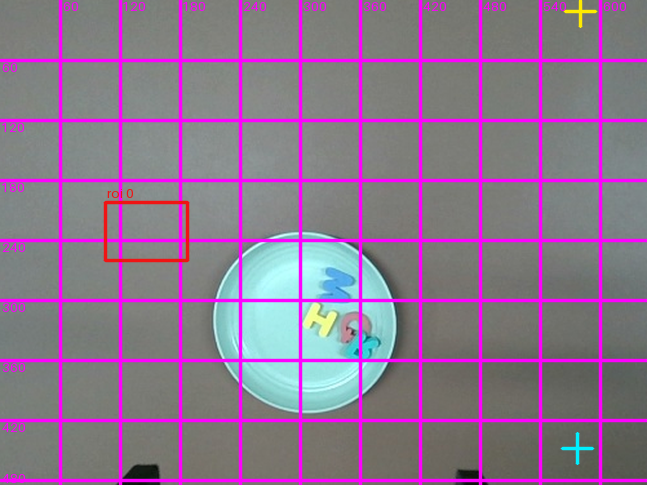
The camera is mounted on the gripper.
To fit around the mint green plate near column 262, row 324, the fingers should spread 200 mm.
